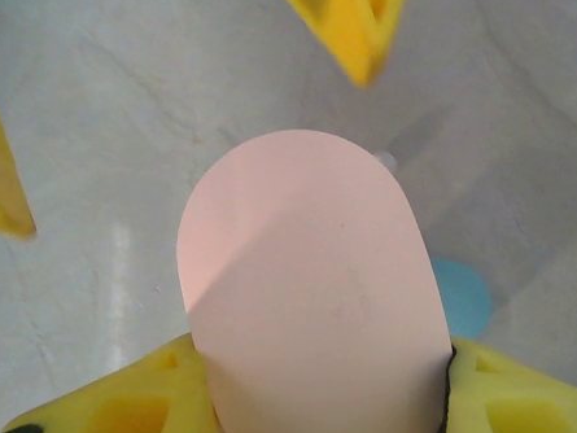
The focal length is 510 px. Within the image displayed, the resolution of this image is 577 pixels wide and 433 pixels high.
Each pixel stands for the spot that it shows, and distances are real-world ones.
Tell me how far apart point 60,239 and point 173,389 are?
259 mm

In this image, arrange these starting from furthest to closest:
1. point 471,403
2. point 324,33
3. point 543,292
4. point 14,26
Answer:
point 14,26 → point 543,292 → point 324,33 → point 471,403

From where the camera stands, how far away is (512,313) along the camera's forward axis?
0.859ft

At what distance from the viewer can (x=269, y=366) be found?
0.266 ft

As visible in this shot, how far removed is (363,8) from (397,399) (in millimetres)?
74

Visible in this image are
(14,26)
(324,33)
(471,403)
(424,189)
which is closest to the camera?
(471,403)

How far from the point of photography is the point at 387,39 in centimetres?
10.4

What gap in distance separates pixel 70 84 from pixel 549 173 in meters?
0.313

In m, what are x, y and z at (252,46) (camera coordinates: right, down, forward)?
(-0.025, -0.117, 0.344)

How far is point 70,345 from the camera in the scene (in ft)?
0.929

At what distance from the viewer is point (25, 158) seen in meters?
0.330

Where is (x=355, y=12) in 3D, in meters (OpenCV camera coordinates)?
(0.014, -0.042, 0.101)

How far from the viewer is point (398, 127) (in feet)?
1.012

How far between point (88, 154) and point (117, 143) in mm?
19

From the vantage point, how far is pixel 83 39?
1.188ft

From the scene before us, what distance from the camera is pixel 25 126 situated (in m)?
0.340

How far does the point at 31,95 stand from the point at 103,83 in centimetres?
4.9

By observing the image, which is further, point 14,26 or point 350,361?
point 14,26

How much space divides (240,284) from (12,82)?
34.3cm

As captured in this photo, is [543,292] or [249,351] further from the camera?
[543,292]

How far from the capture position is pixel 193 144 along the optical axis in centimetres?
32.0

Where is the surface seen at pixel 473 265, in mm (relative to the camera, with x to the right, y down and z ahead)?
(101, 26, 273)
